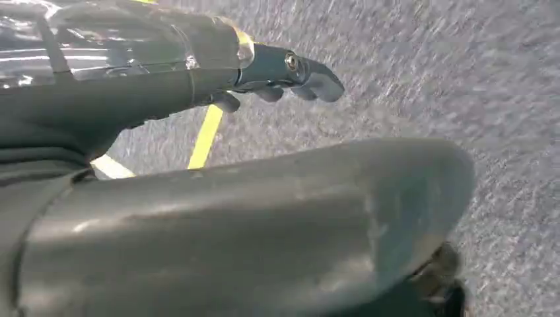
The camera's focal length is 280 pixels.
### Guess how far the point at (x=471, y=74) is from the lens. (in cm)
52.9 cm.

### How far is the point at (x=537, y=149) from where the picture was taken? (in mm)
500 mm.

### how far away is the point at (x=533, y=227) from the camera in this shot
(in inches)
19.9 in.

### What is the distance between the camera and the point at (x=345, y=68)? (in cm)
60.5 cm.

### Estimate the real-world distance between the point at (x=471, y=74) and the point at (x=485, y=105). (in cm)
6.4 cm.

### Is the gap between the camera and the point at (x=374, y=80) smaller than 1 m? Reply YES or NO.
YES.

